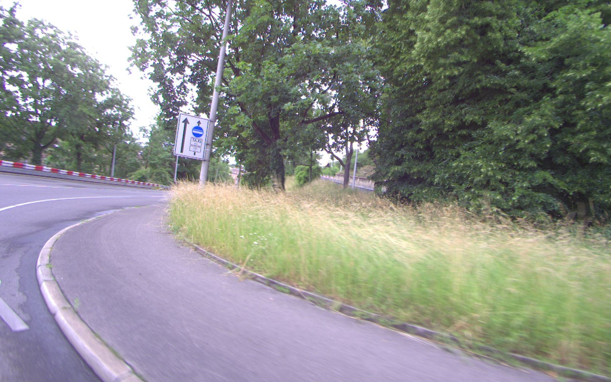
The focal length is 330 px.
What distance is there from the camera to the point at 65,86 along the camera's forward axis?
29.3m

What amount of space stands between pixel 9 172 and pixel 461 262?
28.8m

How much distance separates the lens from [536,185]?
9.34 m

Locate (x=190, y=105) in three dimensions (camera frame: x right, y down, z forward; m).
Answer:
(-7.33, -5.23, 21.09)

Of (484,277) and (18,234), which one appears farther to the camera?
(18,234)

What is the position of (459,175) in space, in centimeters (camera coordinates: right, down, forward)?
(536, -53, 1137)

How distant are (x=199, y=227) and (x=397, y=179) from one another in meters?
9.62

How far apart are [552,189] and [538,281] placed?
7.90 metres

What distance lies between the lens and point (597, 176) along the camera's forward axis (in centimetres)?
891

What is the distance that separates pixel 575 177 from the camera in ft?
29.7

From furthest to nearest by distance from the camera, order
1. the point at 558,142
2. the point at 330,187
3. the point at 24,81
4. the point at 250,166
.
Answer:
the point at 330,187, the point at 24,81, the point at 250,166, the point at 558,142

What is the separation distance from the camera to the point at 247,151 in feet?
78.0

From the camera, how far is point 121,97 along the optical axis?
135 ft

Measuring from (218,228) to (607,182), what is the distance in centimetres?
997

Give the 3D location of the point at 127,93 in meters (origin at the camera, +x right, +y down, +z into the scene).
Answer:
(-20.86, -10.96, 38.80)

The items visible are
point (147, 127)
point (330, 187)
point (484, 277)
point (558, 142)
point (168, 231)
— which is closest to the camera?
point (484, 277)

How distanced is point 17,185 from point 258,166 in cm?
1275

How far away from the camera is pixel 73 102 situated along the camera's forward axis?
31.0 m

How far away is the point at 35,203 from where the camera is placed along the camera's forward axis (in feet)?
39.1

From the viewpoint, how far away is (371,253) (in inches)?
183

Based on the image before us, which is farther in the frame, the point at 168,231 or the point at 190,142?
the point at 190,142

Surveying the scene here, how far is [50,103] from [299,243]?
35.0 meters

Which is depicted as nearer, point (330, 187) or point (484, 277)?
point (484, 277)
